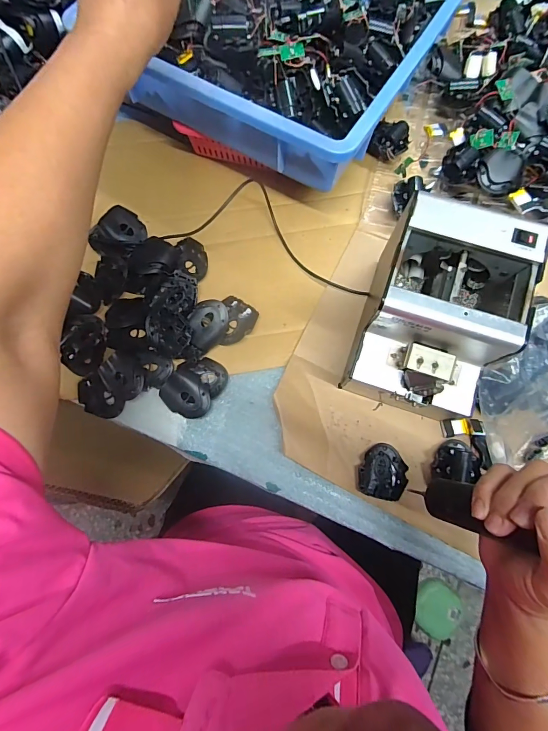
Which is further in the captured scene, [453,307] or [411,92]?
[411,92]

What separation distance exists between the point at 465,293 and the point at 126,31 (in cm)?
38.0

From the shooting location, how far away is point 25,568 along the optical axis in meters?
0.17

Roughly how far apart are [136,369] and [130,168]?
291 mm

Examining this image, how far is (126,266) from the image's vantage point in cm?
44.2

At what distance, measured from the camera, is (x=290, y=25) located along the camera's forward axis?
0.42 metres

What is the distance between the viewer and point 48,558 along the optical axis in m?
0.18

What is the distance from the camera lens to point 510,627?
27.0cm

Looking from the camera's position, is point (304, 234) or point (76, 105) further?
point (304, 234)

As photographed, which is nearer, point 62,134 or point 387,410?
point 62,134

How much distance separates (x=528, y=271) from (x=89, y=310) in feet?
1.54

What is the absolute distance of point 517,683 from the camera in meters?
0.27

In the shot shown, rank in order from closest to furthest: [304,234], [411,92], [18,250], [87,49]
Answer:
[18,250]
[87,49]
[304,234]
[411,92]

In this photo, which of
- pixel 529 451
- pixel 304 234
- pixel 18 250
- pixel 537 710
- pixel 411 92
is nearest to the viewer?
pixel 18 250

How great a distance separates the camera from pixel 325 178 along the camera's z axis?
41.3 centimetres

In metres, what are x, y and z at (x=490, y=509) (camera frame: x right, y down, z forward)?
(0.146, 0.096, 0.244)

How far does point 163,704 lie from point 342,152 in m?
0.45

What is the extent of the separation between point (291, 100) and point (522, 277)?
0.29 meters

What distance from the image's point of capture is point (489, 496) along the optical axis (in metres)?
0.25

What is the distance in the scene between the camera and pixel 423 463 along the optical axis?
16.61 inches

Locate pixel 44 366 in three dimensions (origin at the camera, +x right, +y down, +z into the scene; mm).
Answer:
(-147, 0, 234)

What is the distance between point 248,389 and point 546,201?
1.420 ft

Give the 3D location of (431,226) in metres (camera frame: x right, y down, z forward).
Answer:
(0.144, -0.127, 0.334)
